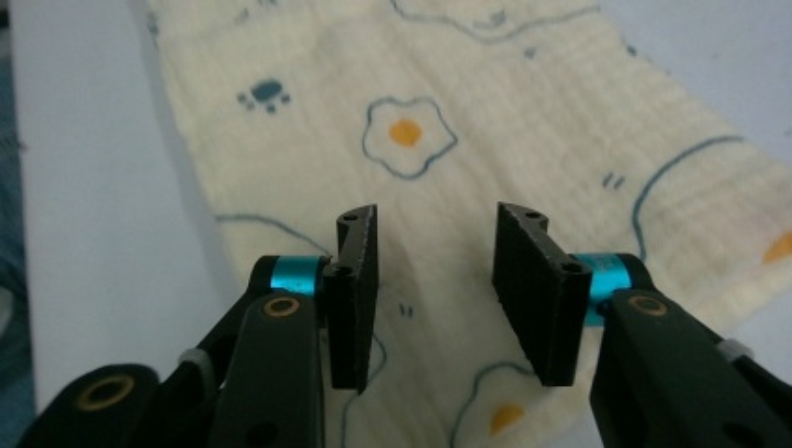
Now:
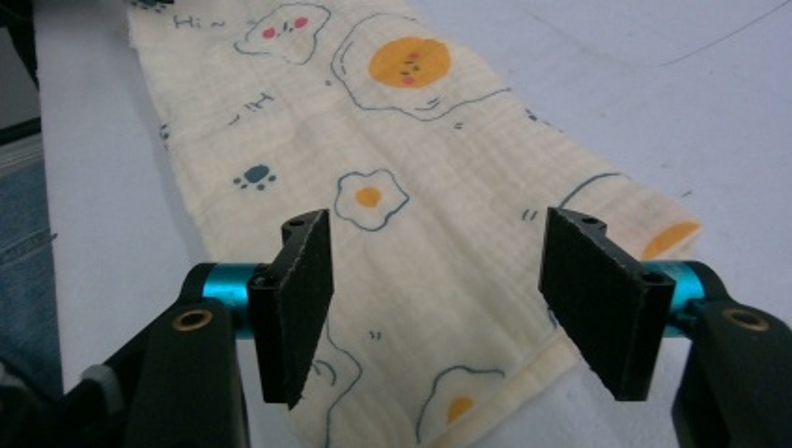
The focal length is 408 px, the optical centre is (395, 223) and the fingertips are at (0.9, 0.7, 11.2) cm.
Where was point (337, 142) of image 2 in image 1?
[369, 58]
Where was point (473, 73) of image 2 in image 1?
out of view
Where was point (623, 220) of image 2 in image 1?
[744, 204]
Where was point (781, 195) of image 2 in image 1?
out of view
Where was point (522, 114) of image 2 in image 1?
[617, 45]
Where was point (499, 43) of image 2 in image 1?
out of view
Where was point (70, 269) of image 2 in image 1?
[41, 190]
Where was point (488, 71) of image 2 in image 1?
out of view
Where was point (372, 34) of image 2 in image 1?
out of view
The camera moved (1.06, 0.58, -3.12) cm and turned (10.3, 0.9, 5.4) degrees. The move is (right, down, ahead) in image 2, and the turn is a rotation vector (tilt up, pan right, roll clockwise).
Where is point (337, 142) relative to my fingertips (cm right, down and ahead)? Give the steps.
Match in image 1: (369, 58)
Lens distortion: small
Without the rotation = (369, 58) rotated by (-10.3, -0.9, -5.4) degrees = (353, 141)
Disparity in x = 353 - 337 = 16 px
Pixels from centre = 353 - 395 = -42 px
Depth = (focal length * move right - pixels from centre * move ahead) / disparity = (408 * 1.06 - (-42) * (-3.12)) / 16 = (432.48 - 131.04) / 16 = 301.44 / 16 = 18.8 cm
Right of the camera = (x - centre x) * depth / focal length = (337 - 395) * 18.8 / 408 = -2.7 cm
Down from the camera = (y - centre y) * depth / focal length = (142 - 223) * 18.8 / 408 = -3.7 cm
From the fingertips = (right, down, depth) - fingertips = (-2.7, -3.7, 18.8) - (0.9, 0.7, 11.2) = (-3.6, -4.4, 7.6) cm
Between the fingers? no
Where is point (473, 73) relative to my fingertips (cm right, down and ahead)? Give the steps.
Match in image 1: out of view, so can't triangulate
Estimated depth ≈ 19.2 cm
Right of the camera = (x - centre x) * depth / focal length = (473 - 395) * 19.2 / 408 = 3.7 cm
Down from the camera = (y - centre y) * depth / focal length = (73 - 223) * 19.2 / 408 = -7.1 cm
From the fingertips = (right, down, depth) - fingertips = (3.7, -7.1, 19.2) - (0.9, 0.7, 11.2) = (2.8, -7.8, 8.0) cm
Between the fingers? no
